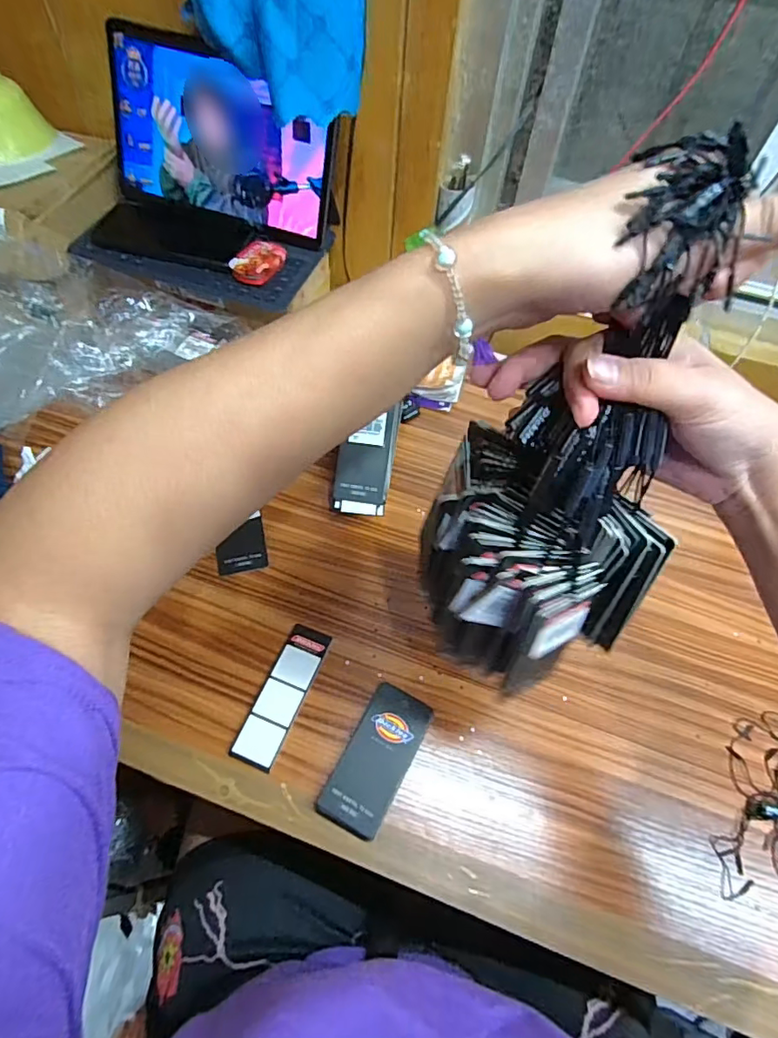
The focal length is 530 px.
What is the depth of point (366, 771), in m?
0.425
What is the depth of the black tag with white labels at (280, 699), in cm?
46.0
